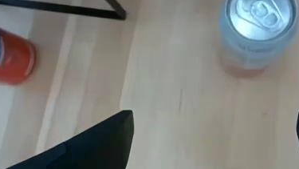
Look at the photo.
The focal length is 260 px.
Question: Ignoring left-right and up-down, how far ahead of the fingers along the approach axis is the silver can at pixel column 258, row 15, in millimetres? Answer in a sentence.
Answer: The approach depth from the fingertips to the silver can at pixel column 258, row 15 is about 105 mm.

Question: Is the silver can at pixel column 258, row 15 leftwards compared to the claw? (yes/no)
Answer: No

